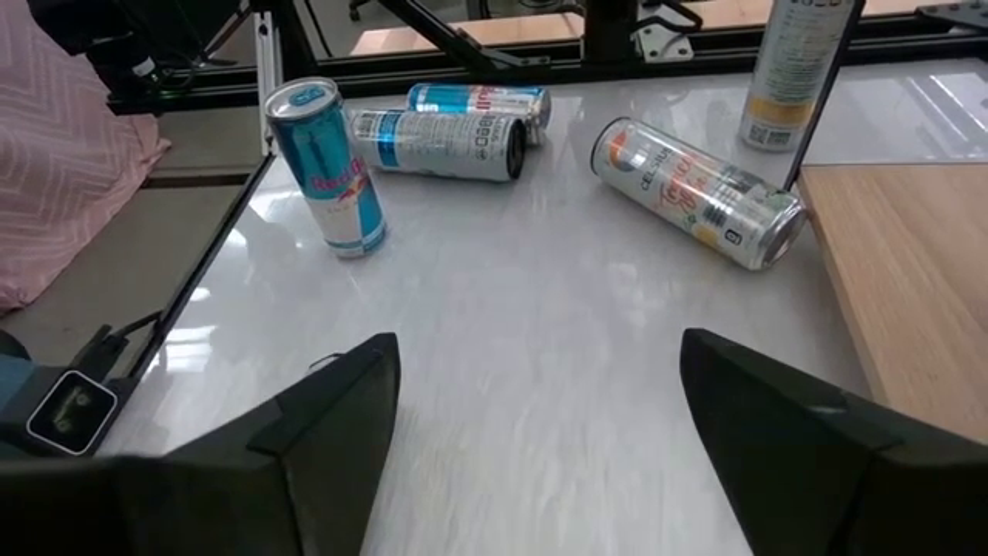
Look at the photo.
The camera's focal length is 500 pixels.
Q1. In this image, is the canned beverage at pixel 715,200 narrower than 7.9 cm?
A1. yes

Q2. Taking depth into account, what's the distance between the canned beverage at pixel 715,200 and the pink cloth at pixel 81,153 in centimeters? No need to be exact.
A2. ~230 cm

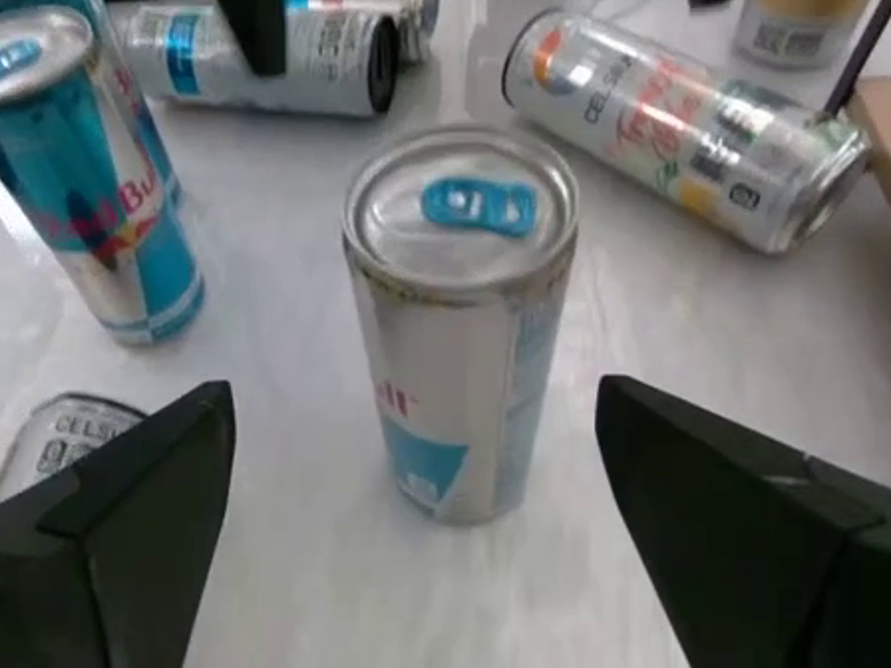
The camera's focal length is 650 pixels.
Q3. In this image, is the silver can at pixel 460,217 narrower than 2 cm?
A3. no

Q4. Taking depth into account, what's the distance between the slim silver-and-blue canned beverage at pixel 22,78 and the silver can at pixel 460,217 in centimeters? No need to be exact.
A4. ~15 cm

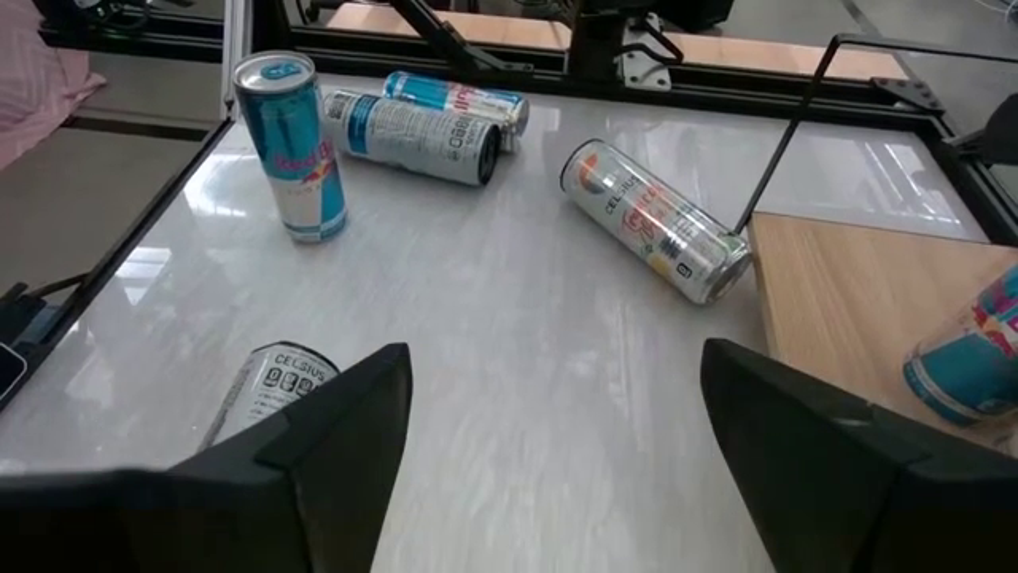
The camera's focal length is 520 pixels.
Q5. In this image, is the can at pixel 274,74 narrower than 3 cm?
A5. no

Q6. Taking depth into account, what's the distance between the pink cloth at pixel 48,81 and the blue-and-silver canned beverage at pixel 963,363 in centimeters? No need to be exact.
A6. ~259 cm

